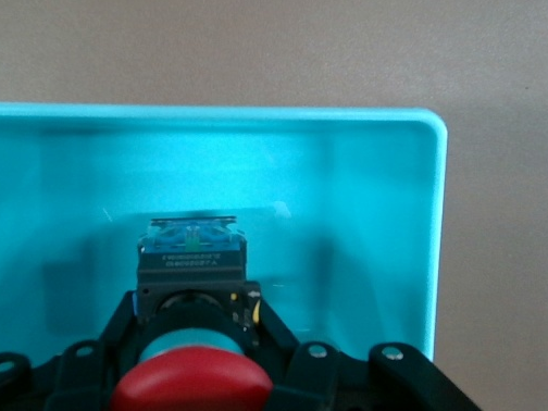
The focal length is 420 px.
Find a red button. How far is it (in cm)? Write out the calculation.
Position in the image: (195, 384)
Edge pixels: (123, 377), (268, 377)
Apparent size = 268 − 123 = 145 px
Real size ≈ 3.1 cm
Depth = focal length × real size / apparent size = 420 × 3.1 / 145 = 9.0 cm
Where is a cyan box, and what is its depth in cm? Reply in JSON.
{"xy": [166, 114], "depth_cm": 11.6}
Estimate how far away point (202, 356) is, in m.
0.089
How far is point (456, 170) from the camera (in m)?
0.187
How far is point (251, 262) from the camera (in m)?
0.185
